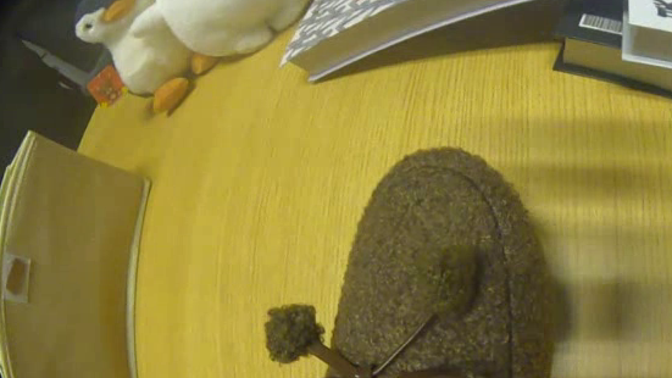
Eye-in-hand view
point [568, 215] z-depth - 7.3 inches
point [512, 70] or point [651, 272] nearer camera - point [651, 272]
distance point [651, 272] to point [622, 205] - 1.8 inches
